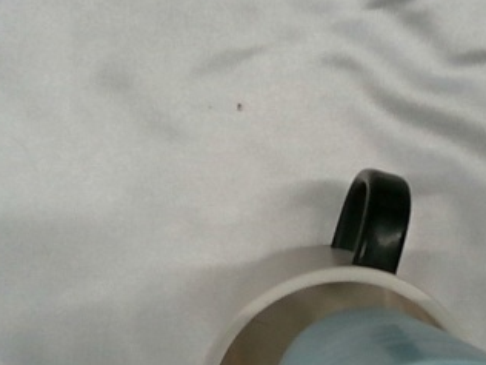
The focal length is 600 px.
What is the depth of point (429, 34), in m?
0.267
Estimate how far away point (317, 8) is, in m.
0.263
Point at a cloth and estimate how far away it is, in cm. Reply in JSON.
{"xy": [109, 74], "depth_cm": 26.0}
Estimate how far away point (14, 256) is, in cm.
26.7
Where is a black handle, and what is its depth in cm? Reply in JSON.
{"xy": [372, 224], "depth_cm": 20.3}
